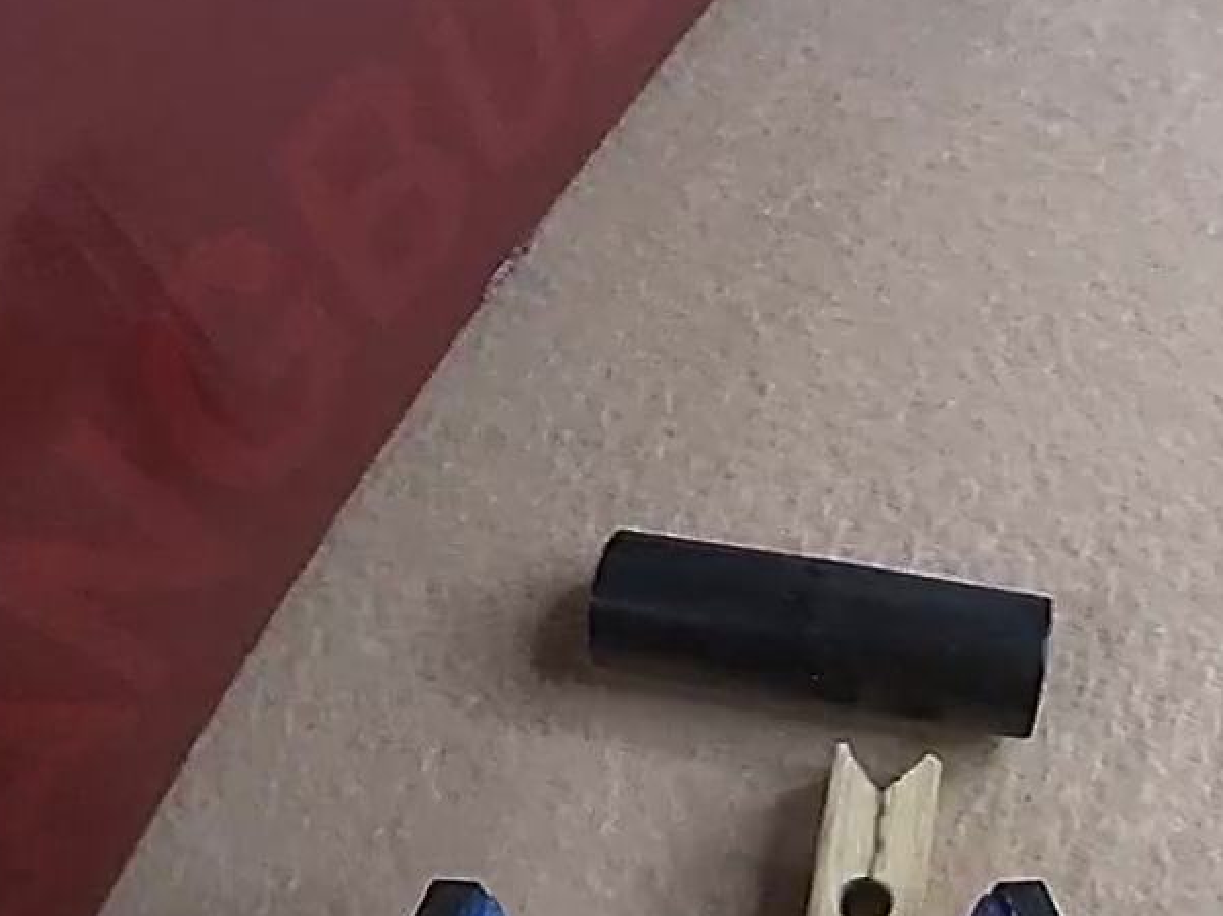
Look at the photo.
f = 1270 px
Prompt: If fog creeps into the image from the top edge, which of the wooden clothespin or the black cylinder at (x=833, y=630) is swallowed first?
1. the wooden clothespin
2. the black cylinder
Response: 2

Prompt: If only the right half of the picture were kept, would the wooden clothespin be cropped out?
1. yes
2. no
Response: 2

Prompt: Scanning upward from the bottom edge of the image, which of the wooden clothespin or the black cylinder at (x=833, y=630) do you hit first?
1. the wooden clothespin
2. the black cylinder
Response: 1

